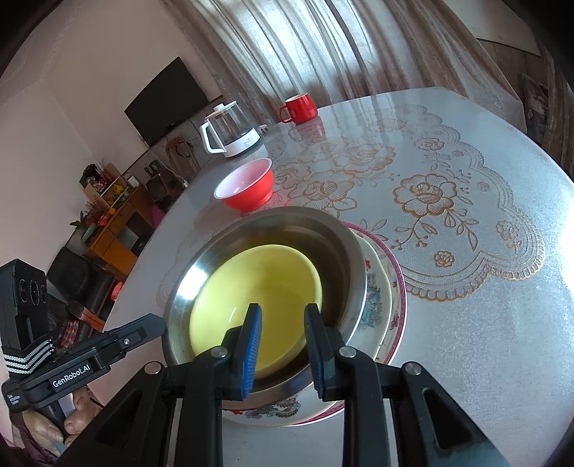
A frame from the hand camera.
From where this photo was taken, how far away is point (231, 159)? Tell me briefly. Close to 26.1in.
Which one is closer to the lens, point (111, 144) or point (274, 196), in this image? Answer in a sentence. Point (274, 196) is the nearer one.
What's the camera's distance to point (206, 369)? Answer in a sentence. That's 2.6in.
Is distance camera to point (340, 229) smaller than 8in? Yep
